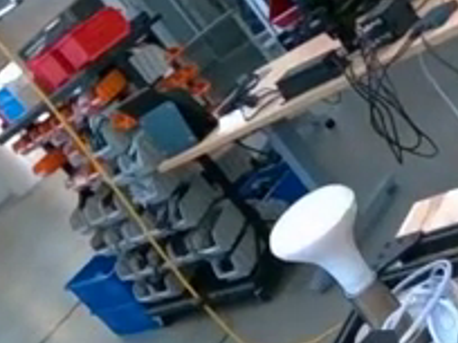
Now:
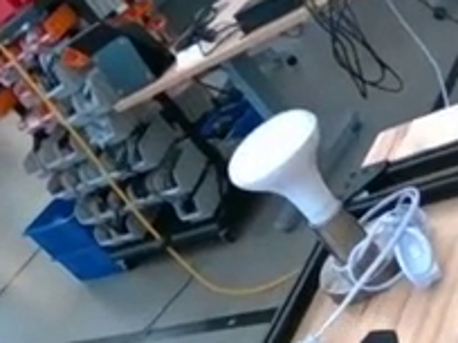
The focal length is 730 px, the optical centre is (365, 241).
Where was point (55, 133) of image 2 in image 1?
[99, 191]
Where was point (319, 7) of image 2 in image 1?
[358, 76]
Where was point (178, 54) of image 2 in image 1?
[221, 119]
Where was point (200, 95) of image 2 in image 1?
[240, 156]
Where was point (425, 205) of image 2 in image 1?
[457, 276]
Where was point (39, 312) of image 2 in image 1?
out of view
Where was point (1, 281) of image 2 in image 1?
[41, 333]
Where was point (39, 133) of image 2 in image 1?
[85, 191]
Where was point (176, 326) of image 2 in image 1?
out of view
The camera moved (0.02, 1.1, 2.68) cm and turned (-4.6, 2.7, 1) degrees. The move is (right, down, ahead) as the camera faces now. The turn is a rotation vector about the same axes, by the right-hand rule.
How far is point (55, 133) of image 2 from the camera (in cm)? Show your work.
Same point in image 1: (99, 191)
Lens distortion: small
Corrected for the turn = (99, 191) rotated by (4.6, -2.7, -1) degrees = (55, 135)
Parallax in y = 135 - 133 = 2 px, too small to triangulate
Depth by eye ≈ 327.1 cm
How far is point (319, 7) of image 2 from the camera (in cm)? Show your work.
Same point in image 1: (358, 76)
Lens distortion: small
Corrected for the turn = (358, 76) rotated by (4.6, -2.7, -1) degrees = (320, 13)
Parallax in y = 13 - 7 = 6 px, too small to triangulate
Depth by eye ≈ 201.9 cm
